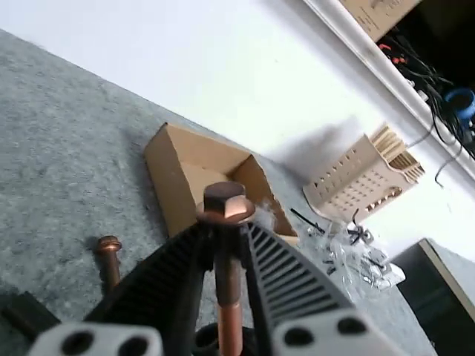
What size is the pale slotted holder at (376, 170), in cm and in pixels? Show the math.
True span ≈ 20.0 cm
Edge pixels: (320, 214), (405, 147)
Apparent span = √((405 - 320)² + (214 - 147)²) = 108 px
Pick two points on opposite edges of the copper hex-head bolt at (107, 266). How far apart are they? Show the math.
True span ≈ 4.1 cm
Edge pixels: (106, 289), (109, 235)
Apparent span = √((109 - 106)² + (289 - 235)²) = 54 px
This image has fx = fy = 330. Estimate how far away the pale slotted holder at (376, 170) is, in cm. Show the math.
Depth = focal length · true span / apparent span = 330 · 20.0 / 108 = 61.1 cm
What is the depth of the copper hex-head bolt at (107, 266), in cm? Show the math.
Depth = focal length · true span / apparent span = 330 · 4.1 / 54 = 25.1 cm
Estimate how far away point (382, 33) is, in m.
0.520
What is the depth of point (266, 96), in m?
0.553
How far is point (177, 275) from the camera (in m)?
0.098
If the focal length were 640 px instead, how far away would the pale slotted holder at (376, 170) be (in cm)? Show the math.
Depth = focal length · true span / apparent span = 640 · 20.0 / 108 = 118.5 cm
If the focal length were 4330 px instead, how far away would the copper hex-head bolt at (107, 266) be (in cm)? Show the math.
Depth = focal length · true span / apparent span = 4330 · 4.1 / 54 = 328.8 cm
